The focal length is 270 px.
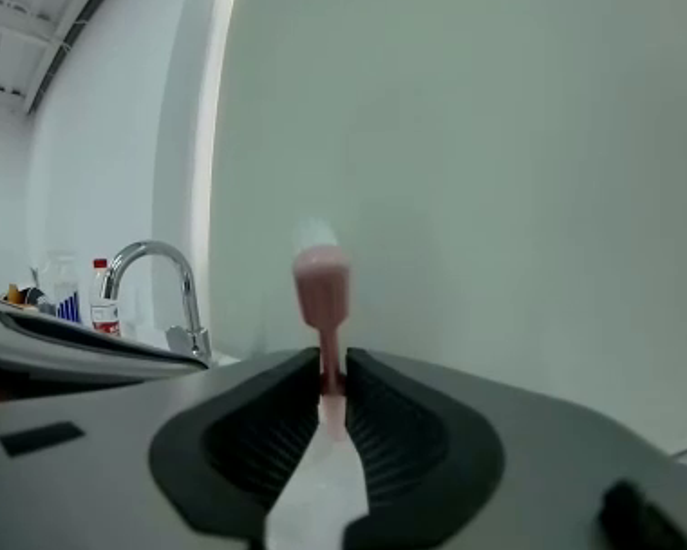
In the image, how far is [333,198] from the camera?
54.8 cm

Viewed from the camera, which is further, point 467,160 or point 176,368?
point 467,160

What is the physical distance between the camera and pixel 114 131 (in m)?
0.64

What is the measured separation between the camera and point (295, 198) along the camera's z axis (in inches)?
22.88

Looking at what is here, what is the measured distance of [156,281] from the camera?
1.914 ft

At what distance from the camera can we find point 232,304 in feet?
2.25

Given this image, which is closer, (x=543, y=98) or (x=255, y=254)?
(x=543, y=98)

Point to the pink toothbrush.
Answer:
(322, 290)

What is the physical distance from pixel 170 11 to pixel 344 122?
0.73 meters

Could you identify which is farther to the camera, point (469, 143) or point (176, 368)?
point (469, 143)

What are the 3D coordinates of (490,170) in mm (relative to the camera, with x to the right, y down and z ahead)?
(268, -176, 433)

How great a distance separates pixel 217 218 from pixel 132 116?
0.43 meters

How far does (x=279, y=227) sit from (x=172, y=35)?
66.3cm

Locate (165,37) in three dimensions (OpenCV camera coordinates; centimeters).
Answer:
(-53.7, -68.0, 51.8)

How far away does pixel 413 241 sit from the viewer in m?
0.50

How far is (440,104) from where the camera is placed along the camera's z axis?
1.451ft

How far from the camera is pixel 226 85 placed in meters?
0.62

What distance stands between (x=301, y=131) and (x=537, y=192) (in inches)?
19.84
